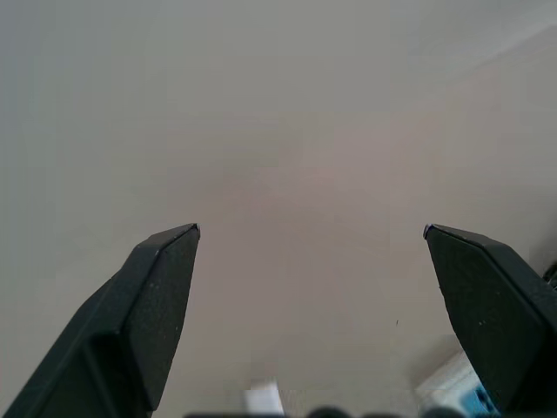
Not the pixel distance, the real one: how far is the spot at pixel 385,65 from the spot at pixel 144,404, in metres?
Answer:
0.401 m
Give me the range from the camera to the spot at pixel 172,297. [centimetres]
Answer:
7.9 cm
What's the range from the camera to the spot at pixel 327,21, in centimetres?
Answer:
40.3 cm
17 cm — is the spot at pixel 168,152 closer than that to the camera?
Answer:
Nope
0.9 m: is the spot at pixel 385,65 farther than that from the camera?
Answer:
Nope
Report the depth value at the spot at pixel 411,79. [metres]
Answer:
0.376 m
